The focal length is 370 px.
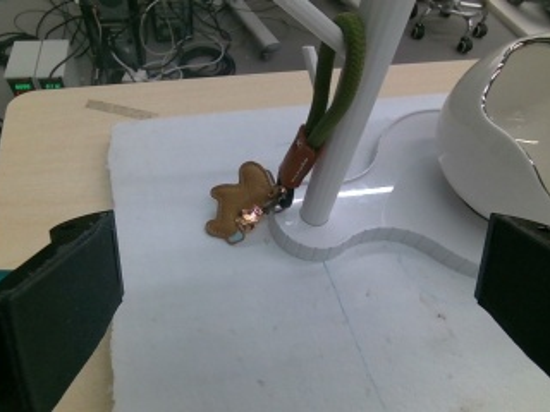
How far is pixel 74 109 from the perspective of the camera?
0.337 metres

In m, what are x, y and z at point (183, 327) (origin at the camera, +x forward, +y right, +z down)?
(0.214, -0.053, 0.070)

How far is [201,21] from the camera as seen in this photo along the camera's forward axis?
1.647 m

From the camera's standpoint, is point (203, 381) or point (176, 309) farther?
point (176, 309)

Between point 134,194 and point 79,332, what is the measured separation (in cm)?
21.1

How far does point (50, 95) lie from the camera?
0.345 metres

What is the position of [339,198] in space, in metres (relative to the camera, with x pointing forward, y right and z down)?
(0.270, 0.046, -0.006)

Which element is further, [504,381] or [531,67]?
[531,67]

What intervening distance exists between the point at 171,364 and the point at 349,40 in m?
0.183

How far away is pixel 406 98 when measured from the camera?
14.93 inches

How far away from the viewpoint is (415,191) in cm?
28.3

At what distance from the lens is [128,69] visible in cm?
132.0

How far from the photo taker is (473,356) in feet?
0.742

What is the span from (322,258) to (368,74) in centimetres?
12.6

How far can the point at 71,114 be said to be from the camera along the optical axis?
332 mm

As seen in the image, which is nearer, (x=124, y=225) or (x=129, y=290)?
(x=129, y=290)

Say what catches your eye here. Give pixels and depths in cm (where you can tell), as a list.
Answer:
- green strap (334, 81)
- brown bear charm (239, 208): 25.0 cm

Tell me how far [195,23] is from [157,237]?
1624 mm
